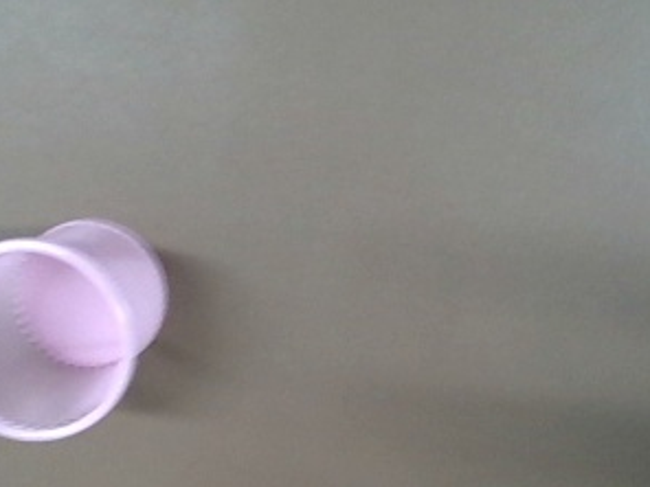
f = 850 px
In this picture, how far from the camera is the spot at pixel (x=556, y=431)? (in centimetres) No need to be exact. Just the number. 47
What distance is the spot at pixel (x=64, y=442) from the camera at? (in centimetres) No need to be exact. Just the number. 47
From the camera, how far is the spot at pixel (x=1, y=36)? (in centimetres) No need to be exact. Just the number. 44
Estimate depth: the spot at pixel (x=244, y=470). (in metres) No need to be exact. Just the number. 0.47
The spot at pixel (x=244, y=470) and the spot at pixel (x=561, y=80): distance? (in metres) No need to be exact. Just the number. 0.27
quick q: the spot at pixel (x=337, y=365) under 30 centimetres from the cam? No.
